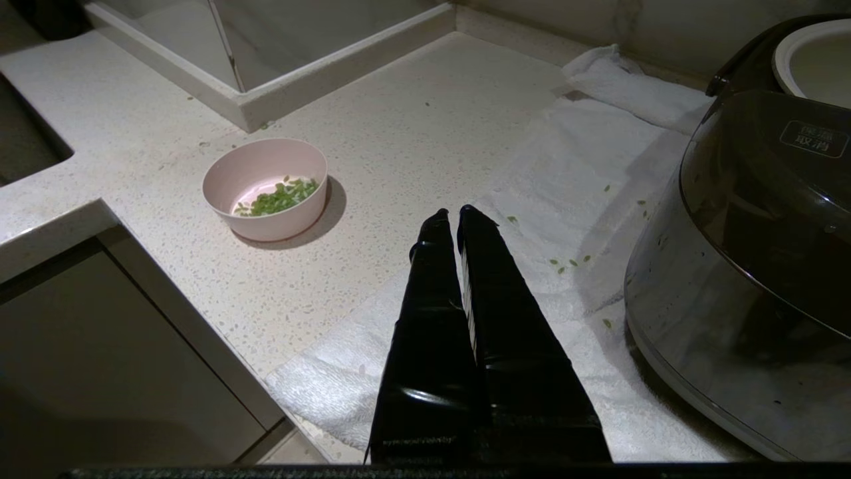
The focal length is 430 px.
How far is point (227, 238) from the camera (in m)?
0.42
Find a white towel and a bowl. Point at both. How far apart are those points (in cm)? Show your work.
White towel: at (586, 173), depth: about 46.4 cm
Bowl: at (243, 175), depth: about 45.3 cm
Gap in the image plane: about 37.0 cm
Depth gap = 46.4 - 45.3 = 1.1 cm
Distance = sqrt(gap in the image plane^2 + depth gap^2) = sqrt(37.0^2 + 1.1^2) = 37.0 cm
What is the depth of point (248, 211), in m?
0.44
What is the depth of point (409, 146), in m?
0.52
